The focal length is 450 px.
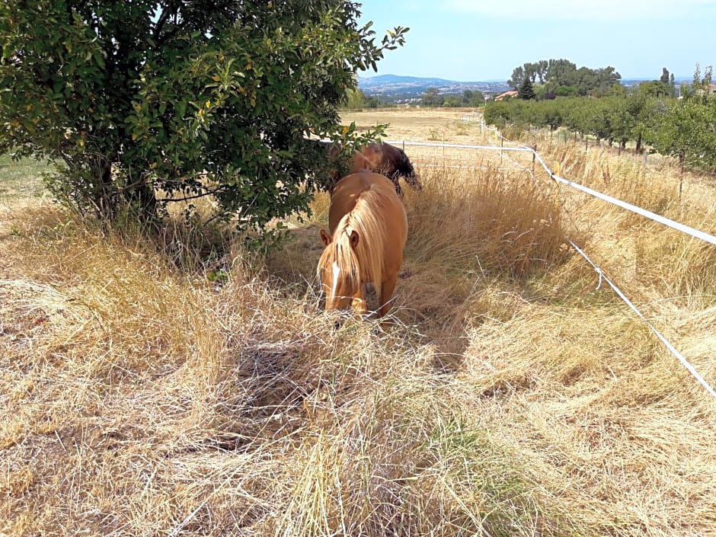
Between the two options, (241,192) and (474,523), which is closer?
(474,523)

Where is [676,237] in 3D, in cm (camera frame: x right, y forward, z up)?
(323, 461, 32)

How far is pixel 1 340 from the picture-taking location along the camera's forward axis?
276 centimetres

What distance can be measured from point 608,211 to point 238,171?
4884 mm

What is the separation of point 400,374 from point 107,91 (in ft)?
10.4

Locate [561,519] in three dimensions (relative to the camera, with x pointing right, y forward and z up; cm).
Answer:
(84, 187, -103)

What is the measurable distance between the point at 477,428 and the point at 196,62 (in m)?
2.88

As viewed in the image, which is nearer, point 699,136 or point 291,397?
point 291,397

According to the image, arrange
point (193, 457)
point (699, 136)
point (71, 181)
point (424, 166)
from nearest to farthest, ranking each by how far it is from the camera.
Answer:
point (193, 457), point (71, 181), point (424, 166), point (699, 136)

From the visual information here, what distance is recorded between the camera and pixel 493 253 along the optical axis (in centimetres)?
509

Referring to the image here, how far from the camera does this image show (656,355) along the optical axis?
3.22 m

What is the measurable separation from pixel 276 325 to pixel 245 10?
2.93 metres

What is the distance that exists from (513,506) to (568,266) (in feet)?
11.9

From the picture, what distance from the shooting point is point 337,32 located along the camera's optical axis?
11.4ft

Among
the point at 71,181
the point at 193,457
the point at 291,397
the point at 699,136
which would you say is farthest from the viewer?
the point at 699,136

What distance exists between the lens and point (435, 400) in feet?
7.16

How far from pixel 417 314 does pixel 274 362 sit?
181 centimetres

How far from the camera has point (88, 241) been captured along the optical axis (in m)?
3.59

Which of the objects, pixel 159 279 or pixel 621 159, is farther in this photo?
pixel 621 159

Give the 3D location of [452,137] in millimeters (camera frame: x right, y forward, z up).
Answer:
(6219, 29766, 8591)

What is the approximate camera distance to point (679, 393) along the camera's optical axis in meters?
2.87

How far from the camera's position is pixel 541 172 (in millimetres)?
7461

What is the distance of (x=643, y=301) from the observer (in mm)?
4129
